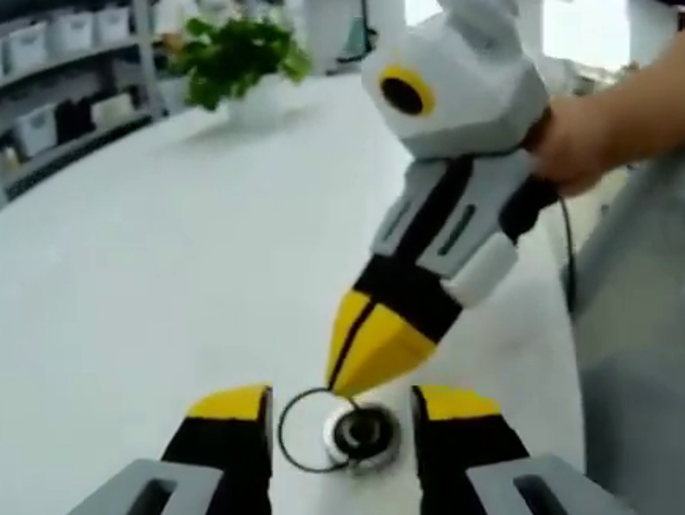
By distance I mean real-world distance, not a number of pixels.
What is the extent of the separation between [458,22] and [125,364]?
303 millimetres

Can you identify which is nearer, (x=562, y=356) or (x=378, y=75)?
(x=378, y=75)

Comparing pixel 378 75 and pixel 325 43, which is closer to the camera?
pixel 378 75

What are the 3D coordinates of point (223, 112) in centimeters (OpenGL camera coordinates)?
(-39.9, 47.8, -100.1)

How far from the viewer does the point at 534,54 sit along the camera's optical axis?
11.551 ft

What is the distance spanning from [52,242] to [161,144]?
46.7 cm

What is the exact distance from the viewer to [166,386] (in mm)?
203

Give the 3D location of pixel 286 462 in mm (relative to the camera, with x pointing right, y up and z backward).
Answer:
(-30, -116, -163)

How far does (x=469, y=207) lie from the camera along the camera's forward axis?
0.136 metres

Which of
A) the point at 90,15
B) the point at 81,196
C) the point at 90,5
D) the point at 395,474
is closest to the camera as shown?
the point at 395,474

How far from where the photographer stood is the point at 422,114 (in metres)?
0.137

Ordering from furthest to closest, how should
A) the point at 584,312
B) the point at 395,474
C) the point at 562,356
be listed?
the point at 584,312
the point at 562,356
the point at 395,474

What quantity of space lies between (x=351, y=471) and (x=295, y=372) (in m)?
0.079

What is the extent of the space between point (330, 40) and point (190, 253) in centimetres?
497.8

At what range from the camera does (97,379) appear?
0.200 metres

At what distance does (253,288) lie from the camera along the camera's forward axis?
0.287 meters

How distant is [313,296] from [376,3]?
206.61 inches

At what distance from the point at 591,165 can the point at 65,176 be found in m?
1.065

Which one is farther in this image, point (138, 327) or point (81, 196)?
point (81, 196)

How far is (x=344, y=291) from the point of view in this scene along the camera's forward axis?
27.7cm

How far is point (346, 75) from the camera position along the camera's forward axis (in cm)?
160.4

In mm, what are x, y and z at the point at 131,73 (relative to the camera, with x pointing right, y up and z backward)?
(-1747, 1486, -2072)

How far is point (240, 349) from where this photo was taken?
23.2 cm
